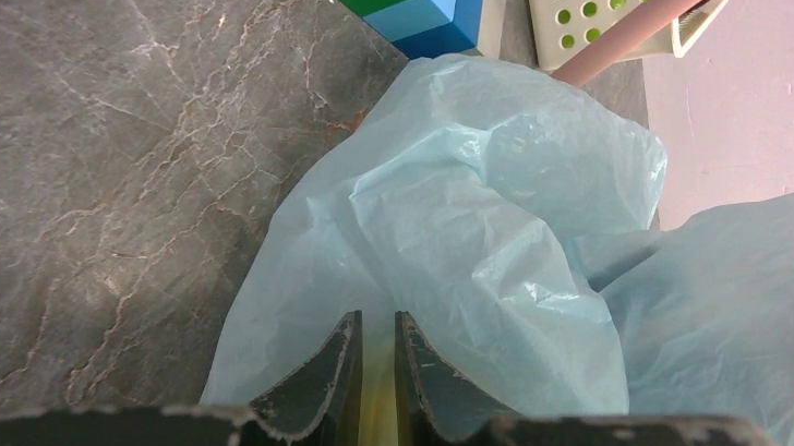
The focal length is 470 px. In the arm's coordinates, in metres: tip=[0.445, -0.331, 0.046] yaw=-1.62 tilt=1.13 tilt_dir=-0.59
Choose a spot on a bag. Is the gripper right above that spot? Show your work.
Bag: at (481, 237)
Spot straight below the gripper: (377, 318)
Offset right in the picture ≈ 0.014 m
Offset up in the picture ≈ 0.026 m
Picture right, in the arm's axes = (cos(yaw), sin(yaw)) = (cos(-1.62), sin(-1.62)) = (-0.049, -0.999)
Picture up, in the arm's axes = (-sin(yaw), cos(yaw)) = (0.999, -0.049)
Move = offset right · picture right + offset up · picture up = 0.014 · (-0.049, -0.999) + 0.026 · (0.999, -0.049) = (0.025, -0.015) m
New position = tip + move = (0.445, -0.331) + (0.025, -0.015) = (0.470, -0.346) m
Length of the move = √(0.025² + (-0.015)²) = 0.029 m
Lined up (within 0.02 m)? 0.029 ≥ 0.02, so no
